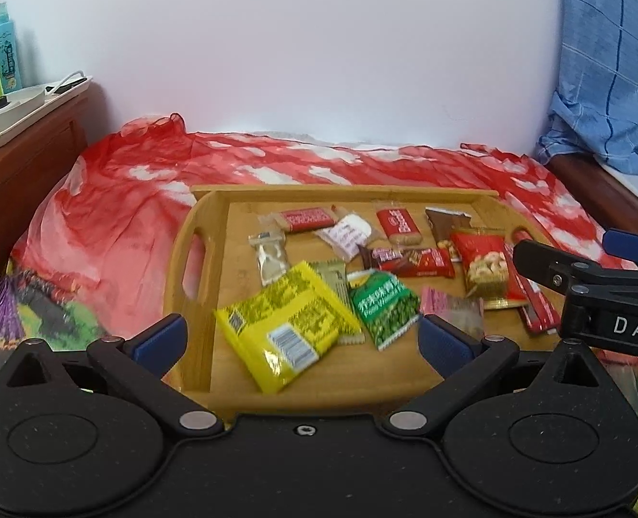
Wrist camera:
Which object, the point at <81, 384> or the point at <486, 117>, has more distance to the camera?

The point at <486, 117>.

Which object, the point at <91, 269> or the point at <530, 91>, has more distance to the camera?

The point at <530, 91>.

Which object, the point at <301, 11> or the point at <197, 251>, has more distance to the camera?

The point at <301, 11>.

